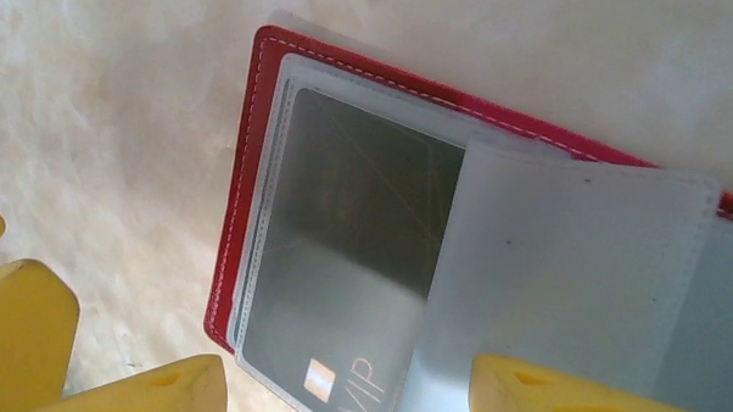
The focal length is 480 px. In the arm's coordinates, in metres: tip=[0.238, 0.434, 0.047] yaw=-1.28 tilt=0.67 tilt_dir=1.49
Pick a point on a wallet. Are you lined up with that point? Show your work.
Wallet: at (415, 227)
Where the gripper would land, going straight down: (417, 321)
Gap right in the picture ≈ -0.003 m
Gap up in the picture ≈ 0.023 m
Picture right, in the arm's axes = (cos(yaw), sin(yaw)) = (cos(-1.28), sin(-1.28)) = (0.287, -0.958)
Picture up, in the arm's axes = (-sin(yaw), cos(yaw)) = (0.958, 0.287)
Move = gap right × picture right + gap up × picture up = -0.003 × (0.287, -0.958) + 0.023 × (0.958, 0.287) = (0.021, 0.009) m
Goal = tip + move = (0.238, 0.434) + (0.021, 0.009) = (0.259, 0.443) m
Distance to move = √(0.021² + 0.009²) = 0.023 m
Lined up (within 0.02 m)? 0.023 ≥ 0.02, so no
